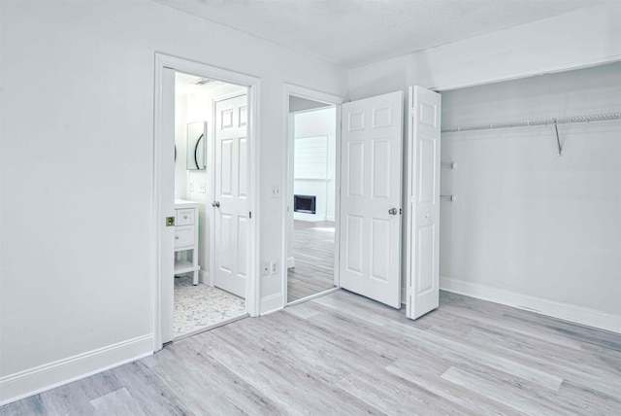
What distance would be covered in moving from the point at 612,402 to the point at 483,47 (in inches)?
108

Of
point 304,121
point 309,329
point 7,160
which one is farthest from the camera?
point 304,121

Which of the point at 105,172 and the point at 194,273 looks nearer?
the point at 105,172

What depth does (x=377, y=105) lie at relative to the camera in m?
3.61

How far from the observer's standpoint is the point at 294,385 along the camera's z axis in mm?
2268

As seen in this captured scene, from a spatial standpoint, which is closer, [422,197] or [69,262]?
[69,262]

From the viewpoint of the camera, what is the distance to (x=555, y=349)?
2758 millimetres

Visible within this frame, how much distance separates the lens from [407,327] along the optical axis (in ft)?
10.3

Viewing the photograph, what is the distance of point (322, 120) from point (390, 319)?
701 centimetres

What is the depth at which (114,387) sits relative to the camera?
222 cm

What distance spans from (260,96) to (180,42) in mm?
791

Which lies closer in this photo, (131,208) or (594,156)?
(131,208)

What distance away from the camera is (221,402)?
209 cm

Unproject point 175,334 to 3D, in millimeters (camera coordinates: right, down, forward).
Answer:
(-1076, 1007, 2920)

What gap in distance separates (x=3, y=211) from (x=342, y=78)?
3.25 metres

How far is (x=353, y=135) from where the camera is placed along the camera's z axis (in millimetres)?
3865

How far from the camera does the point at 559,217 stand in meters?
3.37

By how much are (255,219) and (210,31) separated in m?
1.56

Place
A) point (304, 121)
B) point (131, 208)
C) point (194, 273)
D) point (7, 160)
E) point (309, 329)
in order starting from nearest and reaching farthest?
point (7, 160)
point (131, 208)
point (309, 329)
point (194, 273)
point (304, 121)

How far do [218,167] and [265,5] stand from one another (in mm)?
1902

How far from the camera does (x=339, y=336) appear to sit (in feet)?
9.69

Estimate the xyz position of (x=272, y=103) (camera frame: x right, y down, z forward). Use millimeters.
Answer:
(-352, -957, 3369)

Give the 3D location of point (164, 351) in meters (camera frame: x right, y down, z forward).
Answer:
(-1.06, 1.04, 2.67)
